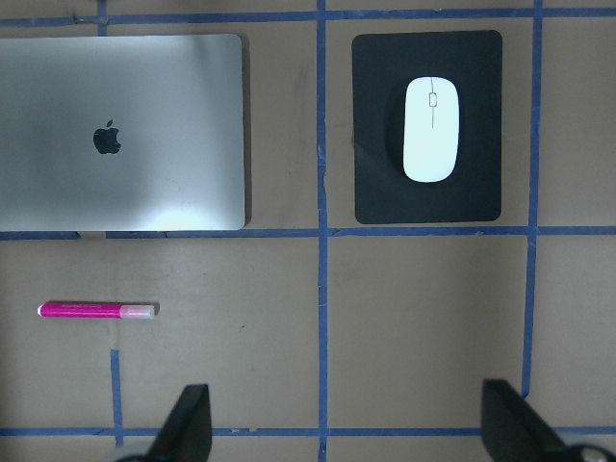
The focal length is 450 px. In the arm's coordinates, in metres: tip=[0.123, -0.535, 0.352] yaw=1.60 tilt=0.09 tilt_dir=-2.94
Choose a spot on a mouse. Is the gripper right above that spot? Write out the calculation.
Mouse: pixel (432, 128)
Going straight down, the gripper lands at: (326, 273)
Gap right in the picture ≈ 0.118 m
Gap up in the picture ≈ 0.157 m
Picture right, in the arm's axes = (cos(yaw), sin(yaw)) = (cos(1.60), sin(1.60)) = (-0.029, 1.000)
Picture up, in the arm's axes = (-sin(yaw), cos(yaw)) = (-1.000, -0.029)
Move = gap right * picture right + gap up * picture up = 0.118 * (-0.029, 1.000) + 0.157 * (-1.000, -0.029) = (-0.160, 0.113) m
New position = tip + move = (0.123, -0.535) + (-0.160, 0.113) = (-0.037, -0.422) m
Length of the move = sqrt((-0.160)^2 + 0.113^2) = 0.196 m
Lined up (within 0.02 m)? 0.196 >= 0.02, so no
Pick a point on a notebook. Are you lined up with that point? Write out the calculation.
Notebook: pixel (173, 134)
Going straight down, the gripper lands at: (326, 273)
Gap right in the picture ≈ -0.166 m
Gap up in the picture ≈ 0.162 m
Picture right, in the arm's axes = (cos(yaw), sin(yaw)) = (cos(1.60), sin(1.60)) = (-0.029, 1.000)
Picture up, in the arm's axes = (-sin(yaw), cos(yaw)) = (-1.000, -0.029)
Move = gap right * picture right + gap up * picture up = -0.166 * (-0.029, 1.000) + 0.162 * (-1.000, -0.029) = (-0.157, -0.171) m
New position = tip + move = (0.123, -0.535) + (-0.157, -0.171) = (-0.034, -0.706) m
Length of the move = sqrt((-0.157)^2 + (-0.171)^2) = 0.232 m
Lined up (within 0.02 m)? 0.232 >= 0.02, so no
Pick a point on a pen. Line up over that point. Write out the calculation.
Pen: pixel (96, 311)
Going straight down, the gripper lands at: (326, 273)
Gap right in the picture ≈ -0.266 m
Gap up in the picture ≈ -0.036 m
Picture right, in the arm's axes = (cos(yaw), sin(yaw)) = (cos(1.60), sin(1.60)) = (-0.029, 1.000)
Picture up, in the arm's axes = (-sin(yaw), cos(yaw)) = (-1.000, -0.029)
Move = gap right * picture right + gap up * picture up = -0.266 * (-0.029, 1.000) + (-0.036) * (-1.000, -0.029) = (0.044, -0.265) m
New position = tip + move = (0.123, -0.535) + (0.044, -0.265) = (0.167, -0.800) m
Length of the move = sqrt(0.044^2 + (-0.265)^2) = 0.269 m
Lined up to begin with (within 0.02 m)? 0.269 >= 0.02, so no
